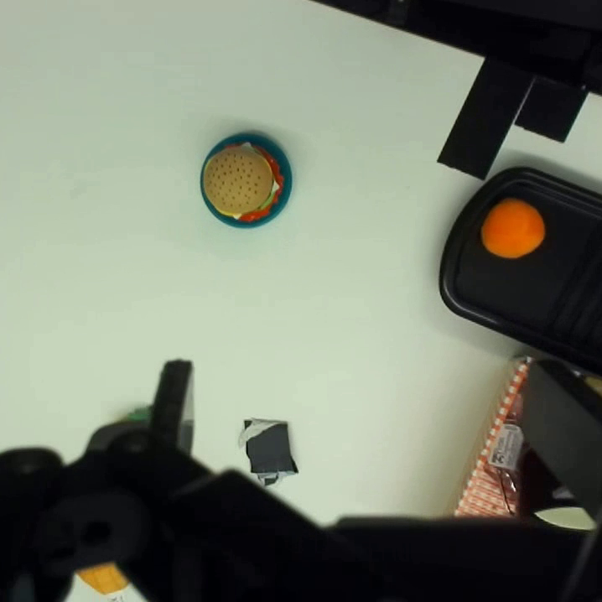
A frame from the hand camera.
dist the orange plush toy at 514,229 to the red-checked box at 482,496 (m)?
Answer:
0.281
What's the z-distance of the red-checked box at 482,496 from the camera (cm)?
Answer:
64.3
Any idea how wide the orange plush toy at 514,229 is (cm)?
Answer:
5.6
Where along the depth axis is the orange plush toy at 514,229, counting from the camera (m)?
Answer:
0.572
